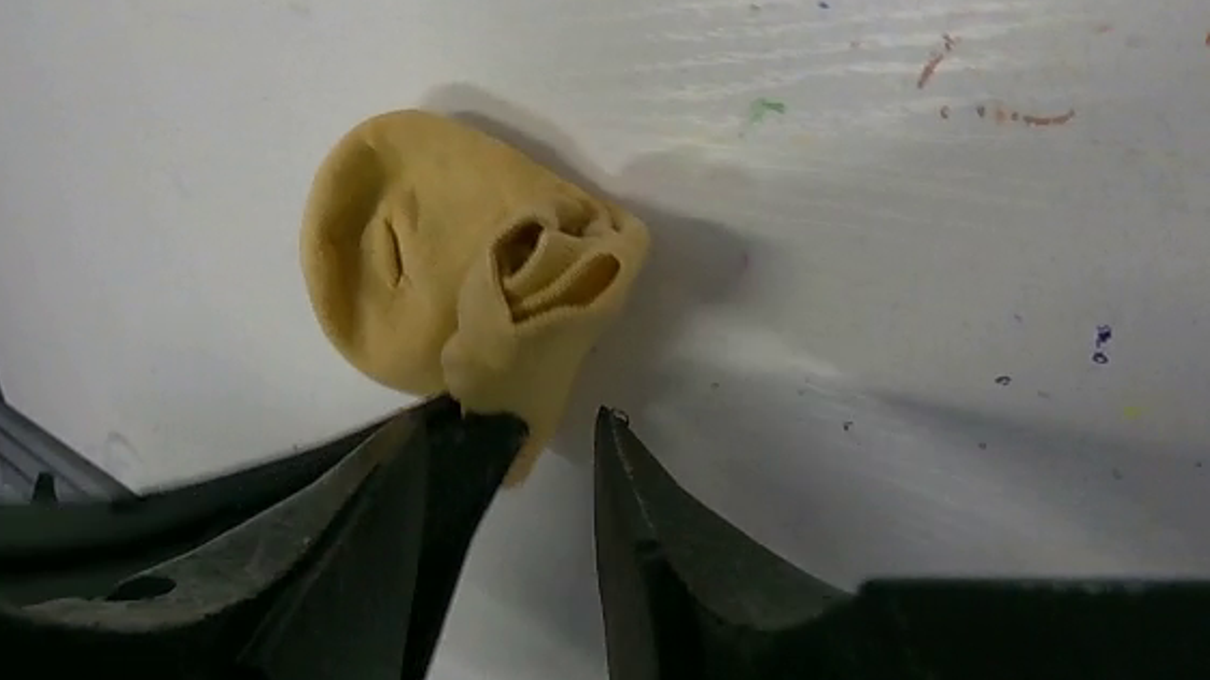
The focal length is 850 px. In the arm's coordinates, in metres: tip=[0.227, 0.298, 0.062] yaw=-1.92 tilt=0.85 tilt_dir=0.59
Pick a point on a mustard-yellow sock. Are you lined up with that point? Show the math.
Mustard-yellow sock: pixel (414, 209)
Going straight down, the gripper lands at: (684, 343)
Offset right in the picture ≈ -0.064 m
Offset up in the picture ≈ 0.023 m
Picture right, in the arm's axes = (cos(yaw), sin(yaw)) = (cos(-1.92), sin(-1.92)) = (-0.342, -0.940)
Picture up, in the arm's axes = (-sin(yaw), cos(yaw)) = (0.940, -0.342)
Move = offset right × picture right + offset up × picture up = -0.064 × (-0.342, -0.940) + 0.023 × (0.940, -0.342) = (0.044, 0.052) m
Target = tip + move = (0.227, 0.298) + (0.044, 0.052) = (0.271, 0.350) m
Length of the move = √(0.044² + 0.052²) = 0.068 m
Lined up (within 0.02 m)? 0.068 ≥ 0.02, so no
